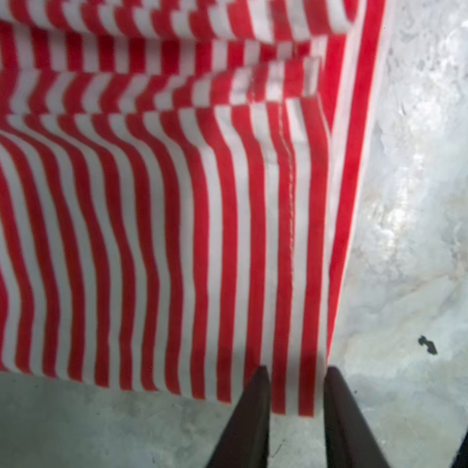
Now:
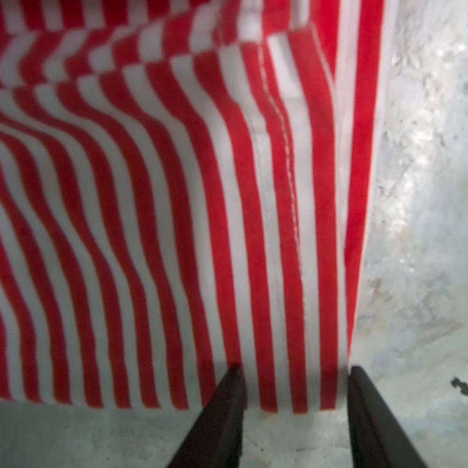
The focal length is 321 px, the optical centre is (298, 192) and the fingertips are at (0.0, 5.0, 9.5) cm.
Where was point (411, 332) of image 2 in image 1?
[381, 288]
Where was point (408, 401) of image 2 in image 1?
[379, 359]
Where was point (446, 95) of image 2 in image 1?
[404, 70]
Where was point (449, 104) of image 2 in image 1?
[407, 77]
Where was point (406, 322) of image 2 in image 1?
[376, 278]
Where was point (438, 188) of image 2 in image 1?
[401, 152]
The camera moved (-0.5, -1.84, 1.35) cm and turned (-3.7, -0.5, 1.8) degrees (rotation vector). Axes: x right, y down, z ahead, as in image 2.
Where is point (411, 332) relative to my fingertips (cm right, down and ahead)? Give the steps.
In image 1: (381, 288)
Lens distortion: small
With the camera's turn undone = (381, 288) rotated by (3.7, 0.5, -1.8) degrees = (385, 263)
Shift in y = 263 - 332 = -69 px
Pixels from centre = 263 - 192 = 71 px
Depth = (focal length · move down - pixels from centre · move ahead) / shift = (321 · (-1.84) - 71 · 1.35) / (-69) = (-590.64 - 95.85) / (-69) = -686.49 / (-69) = 9.9 cm
Right of the camera ≈ 3.5 cm
Down from the camera ≈ 4.1 cm
Offset = (right, down, depth) - fingertips = (3.5, 4.1, 9.9) - (0.0, 5.0, 9.5) = (3.5, -0.9, 0.4) cm
Is that point where the fingertips would close? maybe
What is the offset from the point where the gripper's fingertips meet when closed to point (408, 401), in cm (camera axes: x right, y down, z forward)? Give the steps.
In image 1: (379, 359)
Lens distortion: small
With the camera's turn undone = (379, 359) rotated by (3.7, 0.5, -1.8) degrees = (384, 331)
Shift in y = 331 - 401 = -70 px
Pixels from centre = 331 - 192 = 139 px
Depth = (focal length · move down - pixels from centre · move ahead) / shift = (321 · (-1.84) - 139 · 1.35) / (-70) = (-590.64 - 187.65) / (-70) = -778.29 / (-70) = 11.1 cm
Right of the camera ≈ 3.8 cm
Down from the camera ≈ 6.8 cm
Offset = (right, down, depth) - fingertips = (3.8, 6.8, 11.1) - (0.0, 5.0, 9.5) = (3.8, 1.8, 1.6) cm
Is that point where the fingertips would close? no
